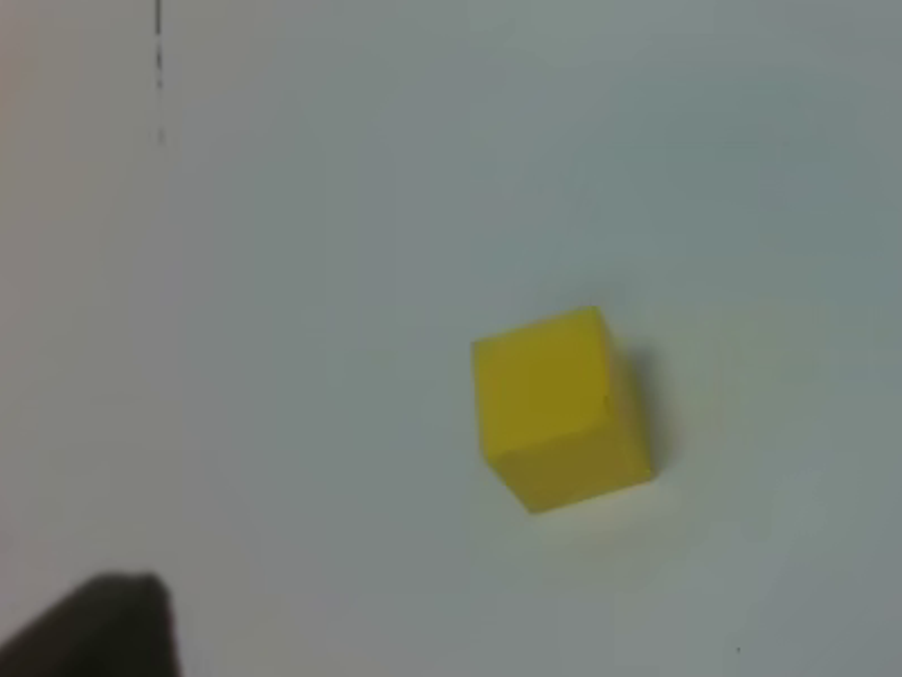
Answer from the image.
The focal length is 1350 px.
What is the distance that the fingertips are from the yellow block? No need to be exact. Tell me briefly. 269 millimetres in a straight line.
